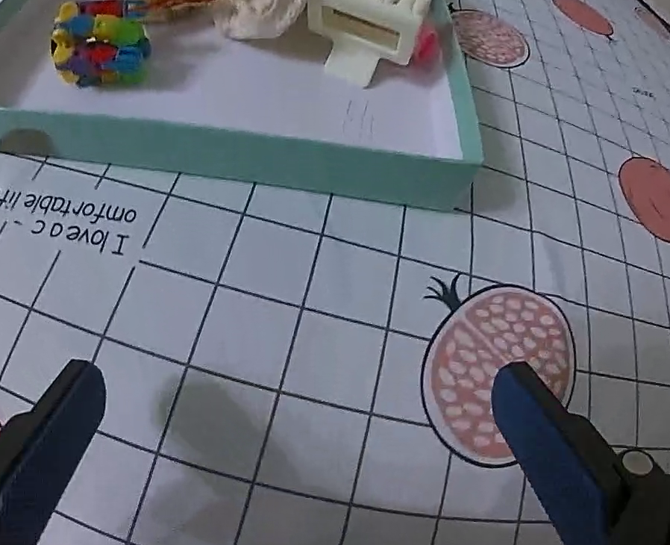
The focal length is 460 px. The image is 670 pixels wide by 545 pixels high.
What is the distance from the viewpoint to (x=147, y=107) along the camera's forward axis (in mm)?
175

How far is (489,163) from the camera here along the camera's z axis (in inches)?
7.91

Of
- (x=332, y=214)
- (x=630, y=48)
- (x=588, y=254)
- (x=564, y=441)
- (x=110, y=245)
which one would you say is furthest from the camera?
(x=630, y=48)

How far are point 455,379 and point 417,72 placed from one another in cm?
15.2

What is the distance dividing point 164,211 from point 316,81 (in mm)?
97

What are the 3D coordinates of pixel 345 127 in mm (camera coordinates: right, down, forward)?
(5, -62, 190)

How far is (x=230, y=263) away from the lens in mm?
150

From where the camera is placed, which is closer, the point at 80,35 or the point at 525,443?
the point at 525,443

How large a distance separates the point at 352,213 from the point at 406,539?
0.12 metres

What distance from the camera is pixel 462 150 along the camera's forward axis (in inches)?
6.92

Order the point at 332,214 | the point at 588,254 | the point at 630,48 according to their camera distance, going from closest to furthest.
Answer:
1. the point at 332,214
2. the point at 588,254
3. the point at 630,48

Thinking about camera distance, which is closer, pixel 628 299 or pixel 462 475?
pixel 462 475

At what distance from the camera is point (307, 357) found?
0.463 ft

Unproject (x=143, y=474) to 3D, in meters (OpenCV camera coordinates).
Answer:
(-0.053, 0.059, 0.114)

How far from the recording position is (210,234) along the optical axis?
6.06 inches

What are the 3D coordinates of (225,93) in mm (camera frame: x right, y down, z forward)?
(-47, -78, 186)

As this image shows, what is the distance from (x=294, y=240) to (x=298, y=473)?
3.08 inches

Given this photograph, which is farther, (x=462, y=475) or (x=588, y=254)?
(x=588, y=254)

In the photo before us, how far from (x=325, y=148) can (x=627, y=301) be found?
0.15 m

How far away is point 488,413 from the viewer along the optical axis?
0.470 feet

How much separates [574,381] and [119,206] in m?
0.18

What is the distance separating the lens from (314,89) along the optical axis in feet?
0.65

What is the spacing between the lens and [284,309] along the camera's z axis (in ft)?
0.48
